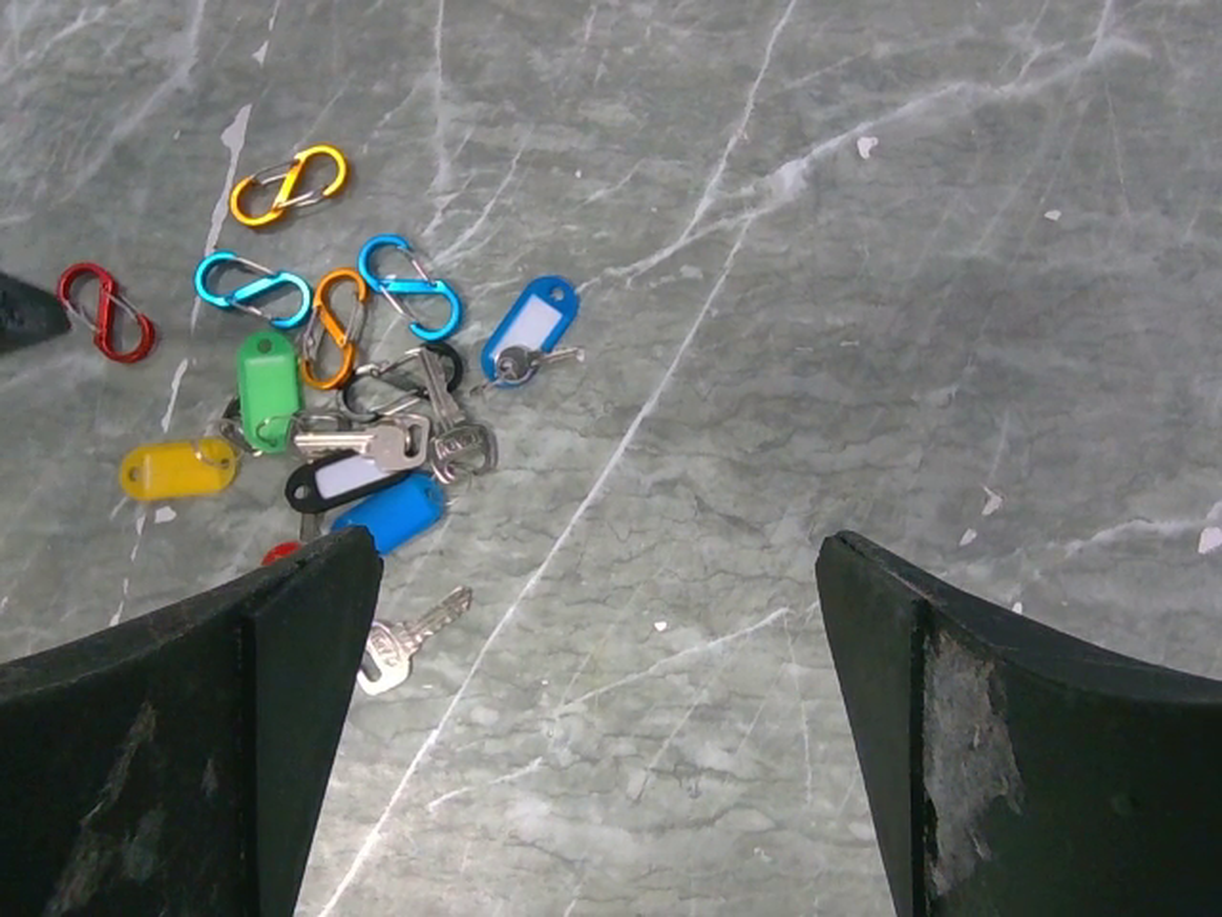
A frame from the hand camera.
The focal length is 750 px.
**Question:** For a two-finger grasp, how wide is the green tag located at (270, 392)?
(1) 9.0 centimetres (2) 1.2 centimetres (3) 2.3 centimetres (4) 4.6 centimetres
**Answer:** 3

**Question:** 1 centimetre wide hole, the yellow tag located at (163, 469) pass or not
(1) Yes (2) No
**Answer:** 2

**Question:** How long is the green tag located at (270, 392) please?
(1) 10.4 centimetres (2) 1.1 centimetres (3) 2.3 centimetres (4) 4.9 centimetres
**Answer:** 4

